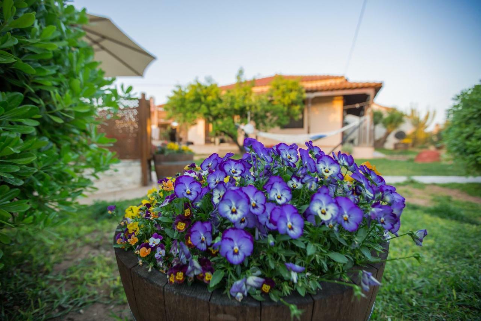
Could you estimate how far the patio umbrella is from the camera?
About 4.64 m.
